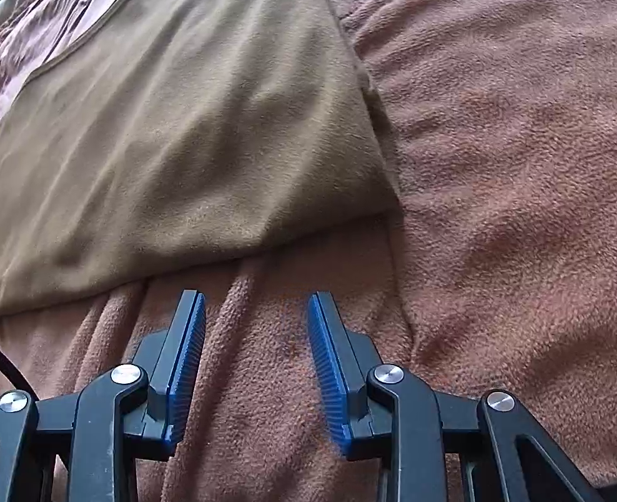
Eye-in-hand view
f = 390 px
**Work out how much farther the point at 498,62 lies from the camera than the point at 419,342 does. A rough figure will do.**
About 3 cm.

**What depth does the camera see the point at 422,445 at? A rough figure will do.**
Maybe 7 cm.

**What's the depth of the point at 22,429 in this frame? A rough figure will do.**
Estimated at 6 cm.

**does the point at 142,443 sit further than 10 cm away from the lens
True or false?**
False.

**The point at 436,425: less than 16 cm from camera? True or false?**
True.

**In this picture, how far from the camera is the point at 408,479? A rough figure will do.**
The point at 408,479 sits about 6 cm away.

